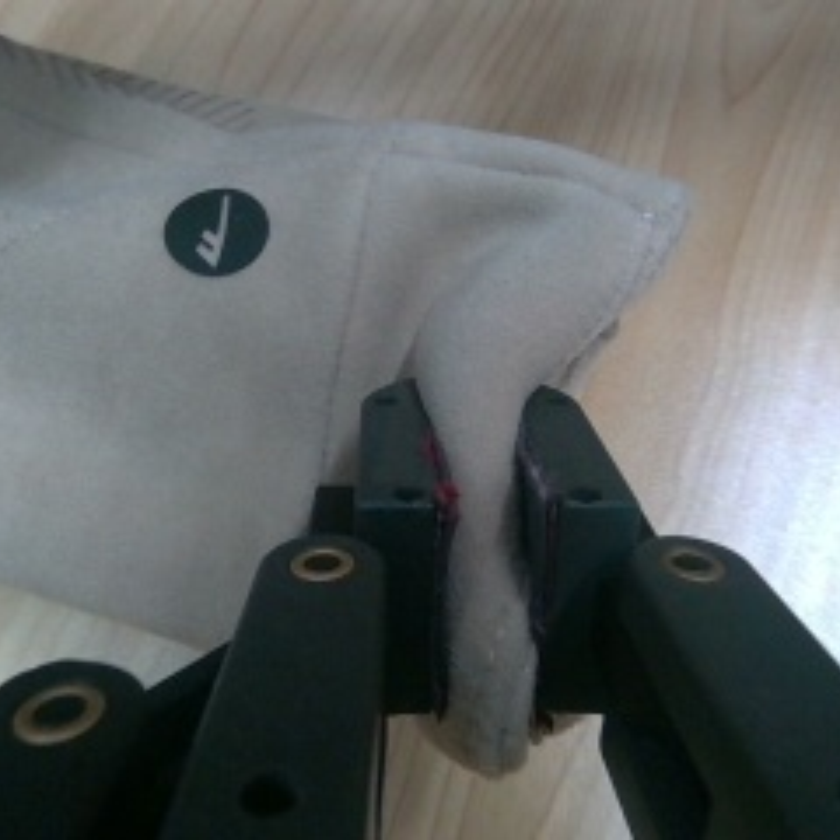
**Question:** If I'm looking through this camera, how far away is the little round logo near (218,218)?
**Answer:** 14.0 centimetres

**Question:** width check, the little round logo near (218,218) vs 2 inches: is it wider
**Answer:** no

